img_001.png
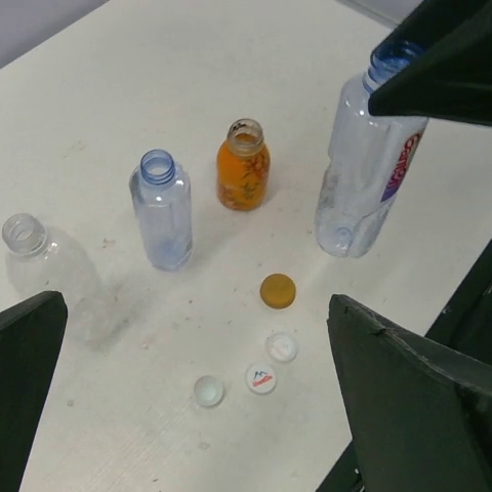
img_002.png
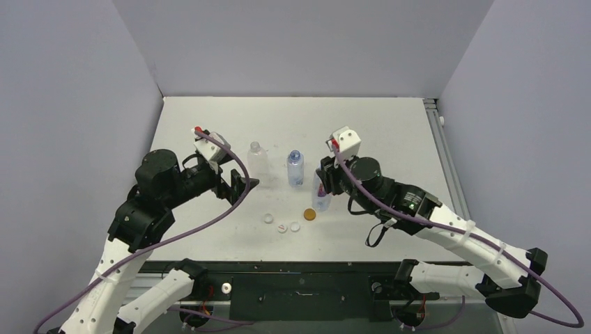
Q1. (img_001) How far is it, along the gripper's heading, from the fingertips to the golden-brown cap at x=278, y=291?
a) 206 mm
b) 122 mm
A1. a

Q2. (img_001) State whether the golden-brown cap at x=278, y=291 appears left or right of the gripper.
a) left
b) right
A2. b

